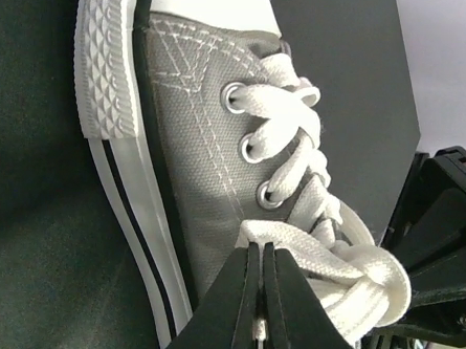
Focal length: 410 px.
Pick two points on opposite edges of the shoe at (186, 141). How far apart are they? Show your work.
True size ≈ 7.4 cm
Opposite edges: (102, 181), (311, 83)
Size in the image = √((311 - 102)² + (181 - 83)²) = 231 px
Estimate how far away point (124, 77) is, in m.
0.113
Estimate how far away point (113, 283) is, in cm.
13.0
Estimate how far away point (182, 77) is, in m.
0.114
